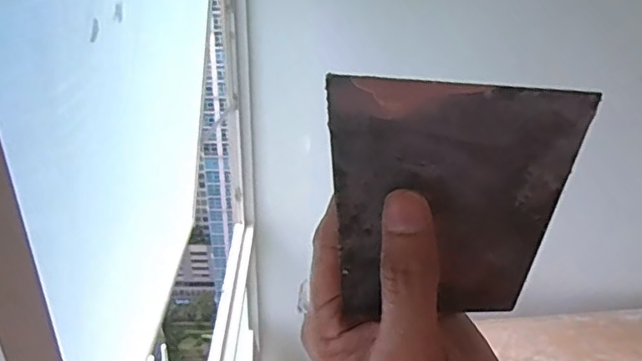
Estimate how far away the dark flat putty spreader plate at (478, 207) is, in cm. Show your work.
Edges: (326, 100), (601, 100)
True size ≈ 11.2 cm
Size in pixels = 601 - 326 = 275 px
Focal length ≈ 570 px
Distance from the camera = focal length * true size / size in pixels = 570 * 11.2 / 275 = 23.2 cm
